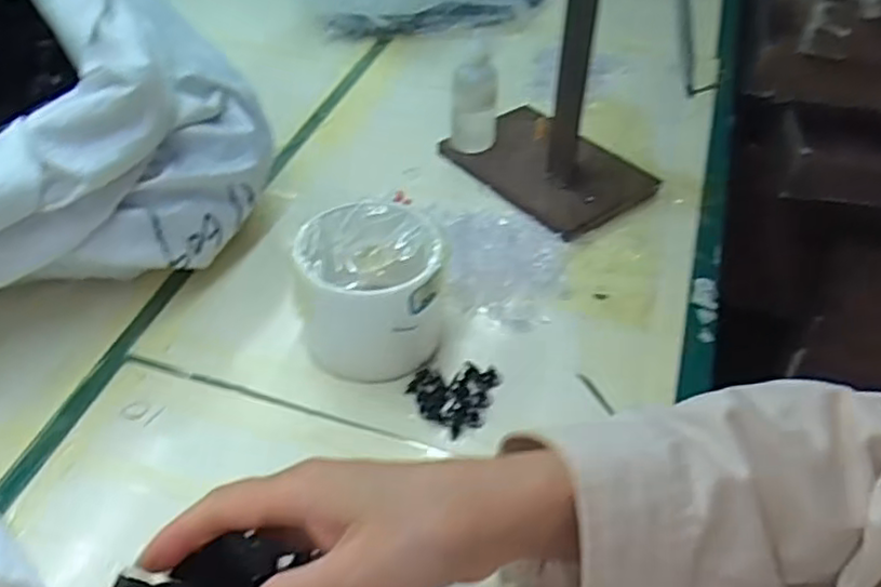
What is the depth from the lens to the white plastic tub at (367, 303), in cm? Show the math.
Edges: (367, 200), (367, 383)
True size across the line of sight ≈ 10.9 cm
Apparent size = 383 - 200 = 183 px
Focal length ≈ 730 px
Distance = focal length · true size / apparent size = 730 · 10.9 / 183 = 43.5 cm
